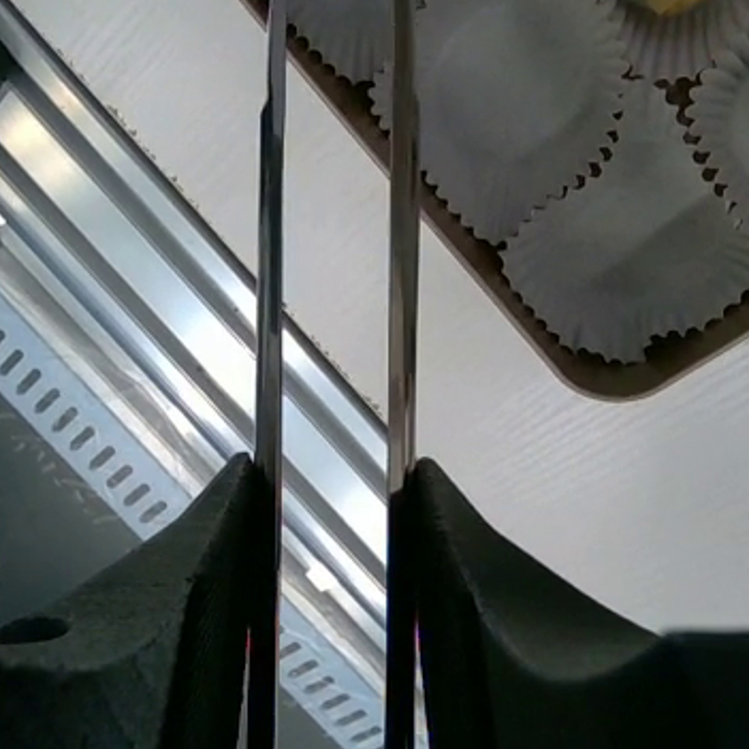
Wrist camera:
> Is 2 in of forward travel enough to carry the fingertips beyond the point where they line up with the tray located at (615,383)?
no
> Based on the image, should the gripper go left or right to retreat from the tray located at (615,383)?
left
